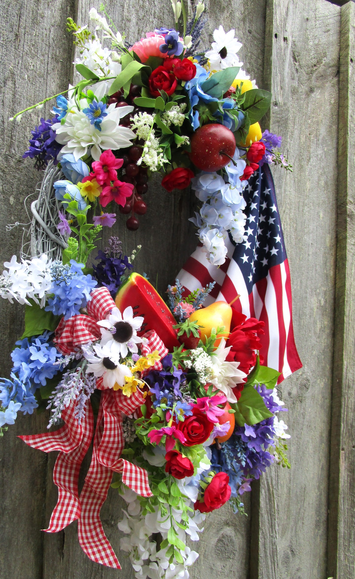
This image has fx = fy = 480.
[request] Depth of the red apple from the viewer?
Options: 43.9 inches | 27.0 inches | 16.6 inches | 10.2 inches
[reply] 27.0 inches
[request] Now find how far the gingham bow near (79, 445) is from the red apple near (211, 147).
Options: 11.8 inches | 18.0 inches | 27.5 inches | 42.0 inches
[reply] 18.0 inches
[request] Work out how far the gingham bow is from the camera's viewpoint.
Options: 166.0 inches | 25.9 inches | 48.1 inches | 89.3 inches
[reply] 25.9 inches
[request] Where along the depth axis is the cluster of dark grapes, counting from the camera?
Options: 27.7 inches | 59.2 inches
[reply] 27.7 inches
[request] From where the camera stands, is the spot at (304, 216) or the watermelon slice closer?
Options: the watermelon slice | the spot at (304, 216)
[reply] the watermelon slice
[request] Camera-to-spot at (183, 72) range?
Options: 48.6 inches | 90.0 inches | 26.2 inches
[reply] 26.2 inches
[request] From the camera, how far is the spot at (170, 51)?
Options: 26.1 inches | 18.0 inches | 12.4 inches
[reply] 26.1 inches
